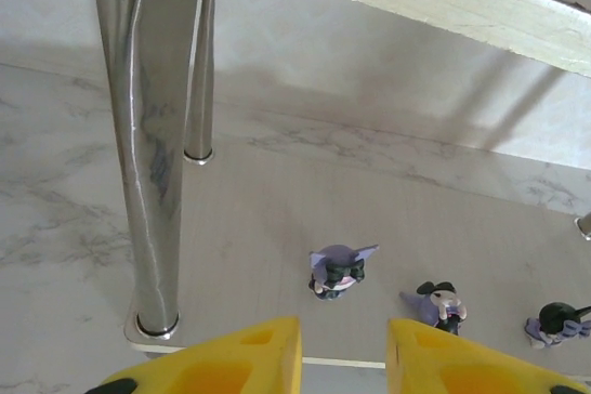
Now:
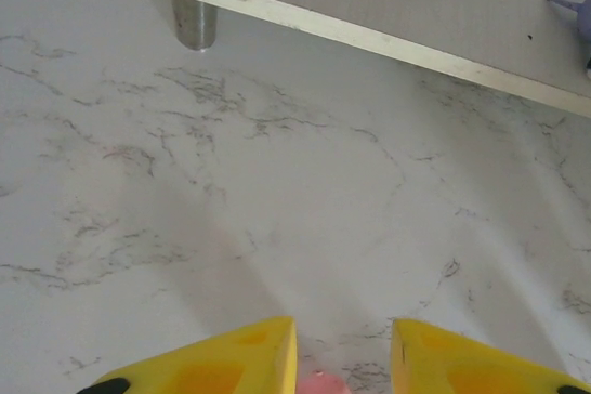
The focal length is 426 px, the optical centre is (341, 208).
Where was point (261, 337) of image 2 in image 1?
on the gripper
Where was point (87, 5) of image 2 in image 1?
[79, 341]
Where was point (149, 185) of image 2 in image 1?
out of view
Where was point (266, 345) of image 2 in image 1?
on the gripper
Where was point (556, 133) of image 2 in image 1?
hidden
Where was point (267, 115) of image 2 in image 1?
out of view
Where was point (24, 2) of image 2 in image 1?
[34, 350]
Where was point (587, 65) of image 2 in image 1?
hidden
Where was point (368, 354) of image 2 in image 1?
out of view
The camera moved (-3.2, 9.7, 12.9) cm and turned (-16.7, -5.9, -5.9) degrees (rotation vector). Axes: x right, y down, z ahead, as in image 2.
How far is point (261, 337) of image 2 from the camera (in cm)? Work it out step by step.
In image 1: it moves with the camera, so can't triangulate
Depth ≈ 8.0 cm
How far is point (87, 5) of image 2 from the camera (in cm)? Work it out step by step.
In image 1: (79, 341)
Lens distortion: small
With the camera's turn undone = (79, 341) rotated by (16.7, 5.9, 5.9) degrees = (139, 187)
Shift in y = 187 - 5 = 182 px
Pixels from centre = 187 - 208 = -21 px
Depth = (focal length * move down - pixels from centre * move ahead) / shift = (426 * 9.7 - (-21) * 12.9) / 182 = (4132.2 - (-270.9)) / 182 = 4403.1 / 182 = 24.2 cm
